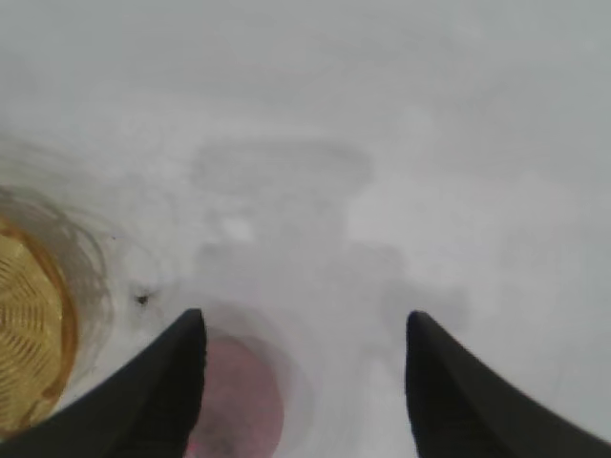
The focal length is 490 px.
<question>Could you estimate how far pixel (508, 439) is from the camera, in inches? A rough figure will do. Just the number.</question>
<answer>3</answer>
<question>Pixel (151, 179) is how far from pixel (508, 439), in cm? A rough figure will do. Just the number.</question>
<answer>20</answer>
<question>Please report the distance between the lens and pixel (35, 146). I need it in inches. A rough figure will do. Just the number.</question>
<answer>9</answer>
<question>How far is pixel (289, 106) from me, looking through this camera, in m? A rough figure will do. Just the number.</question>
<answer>0.24</answer>
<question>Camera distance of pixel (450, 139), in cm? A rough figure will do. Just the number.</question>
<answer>25</answer>
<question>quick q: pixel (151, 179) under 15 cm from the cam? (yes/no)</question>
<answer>no</answer>
